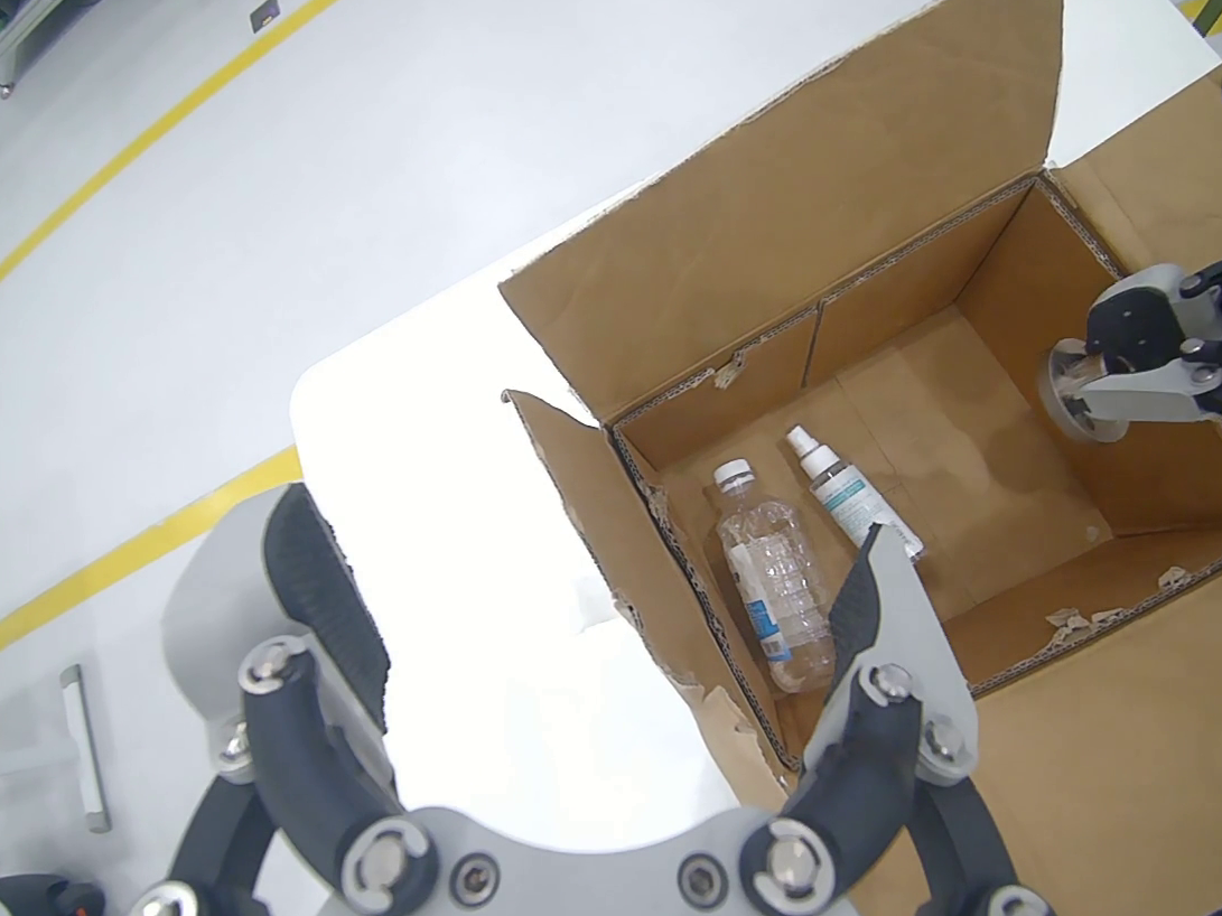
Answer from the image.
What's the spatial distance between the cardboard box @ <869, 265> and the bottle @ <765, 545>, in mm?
Just about 205 mm.
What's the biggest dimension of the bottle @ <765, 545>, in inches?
I'd say 7.3 in.
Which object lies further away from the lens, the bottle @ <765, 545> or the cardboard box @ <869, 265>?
The bottle, by depth.
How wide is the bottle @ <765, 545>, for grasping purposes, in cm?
I'd put it at 6.4 cm.
